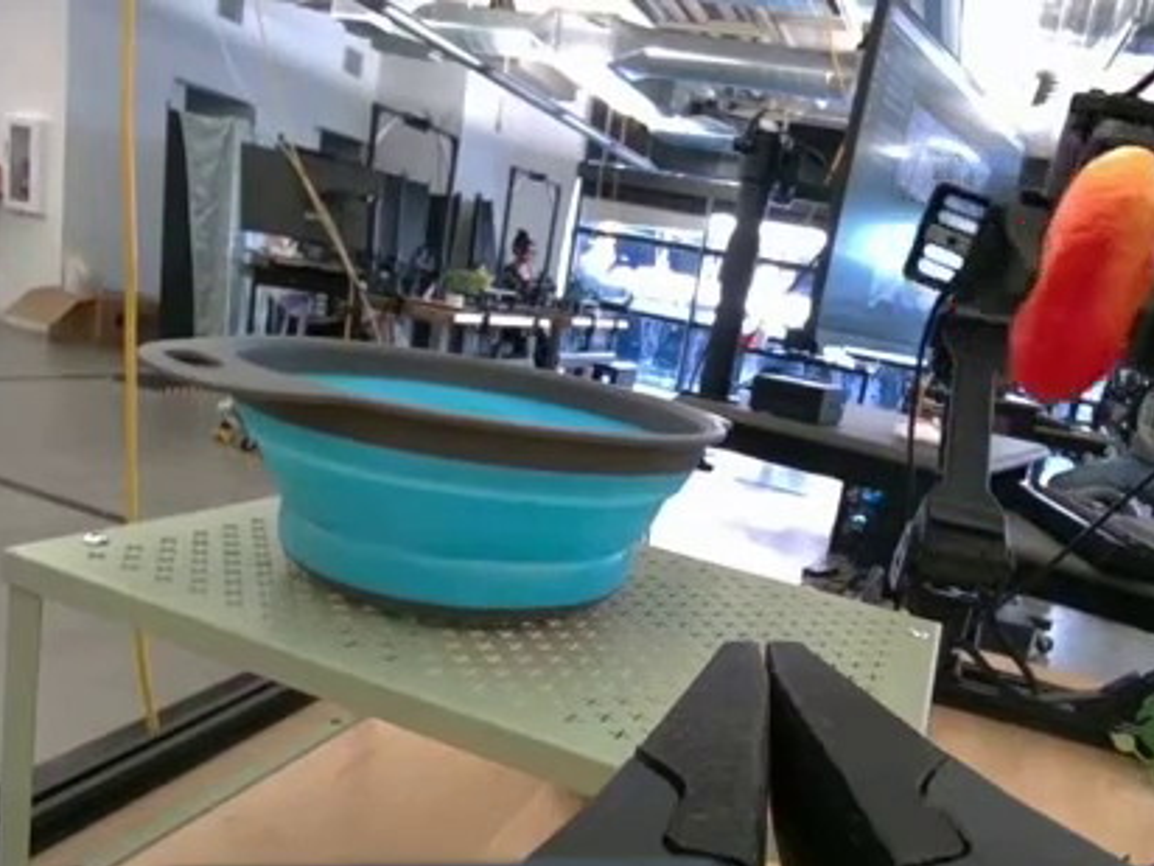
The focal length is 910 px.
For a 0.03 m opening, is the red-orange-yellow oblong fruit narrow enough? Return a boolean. false
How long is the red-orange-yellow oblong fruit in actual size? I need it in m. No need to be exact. 0.12 m
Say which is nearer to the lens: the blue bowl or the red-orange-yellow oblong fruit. the blue bowl
